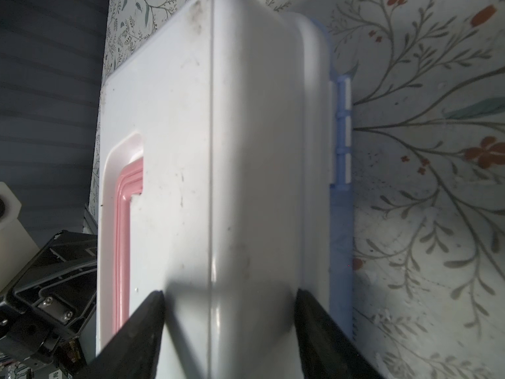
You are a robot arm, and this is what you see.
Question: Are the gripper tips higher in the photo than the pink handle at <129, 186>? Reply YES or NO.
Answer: NO

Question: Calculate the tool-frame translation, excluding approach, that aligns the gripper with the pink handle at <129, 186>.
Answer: left by 5.8 cm, then up by 2.4 cm

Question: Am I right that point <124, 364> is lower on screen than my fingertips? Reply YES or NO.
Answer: YES

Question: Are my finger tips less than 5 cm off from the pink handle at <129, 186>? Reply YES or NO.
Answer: NO

